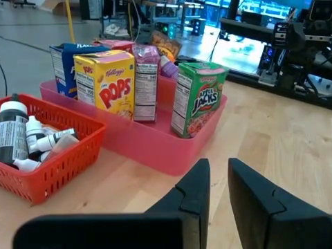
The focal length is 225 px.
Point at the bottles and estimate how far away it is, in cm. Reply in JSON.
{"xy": [21, 135], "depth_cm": 25.3}
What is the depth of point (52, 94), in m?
0.32
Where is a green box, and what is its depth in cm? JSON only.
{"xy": [196, 97], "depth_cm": 34.7}
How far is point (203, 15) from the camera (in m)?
5.31
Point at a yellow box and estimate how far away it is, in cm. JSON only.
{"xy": [105, 83], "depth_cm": 30.2}
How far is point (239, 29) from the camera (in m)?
1.11
